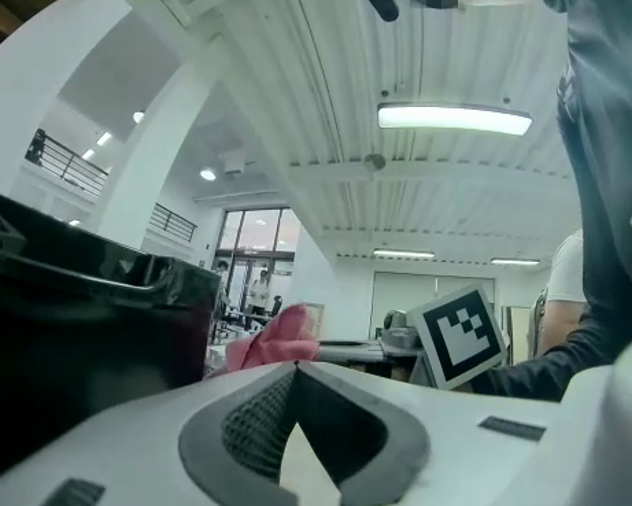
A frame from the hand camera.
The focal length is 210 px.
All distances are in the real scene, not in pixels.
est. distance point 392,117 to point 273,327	169.8 centimeters
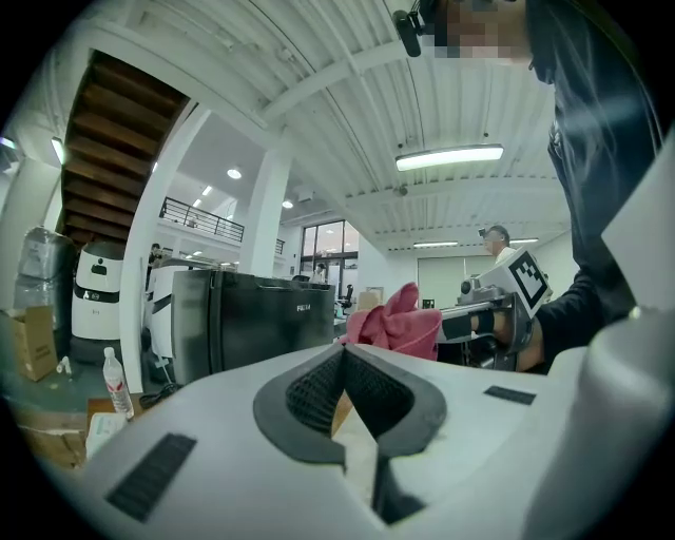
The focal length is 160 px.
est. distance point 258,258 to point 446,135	239.4 centimeters
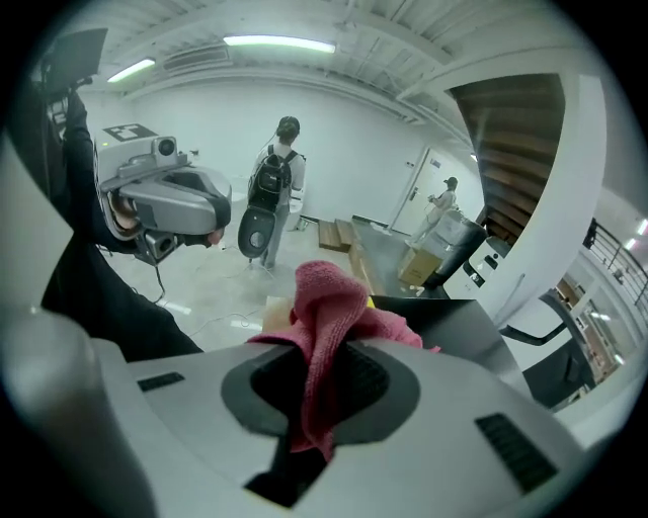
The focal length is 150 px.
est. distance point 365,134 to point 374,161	56.2 centimeters
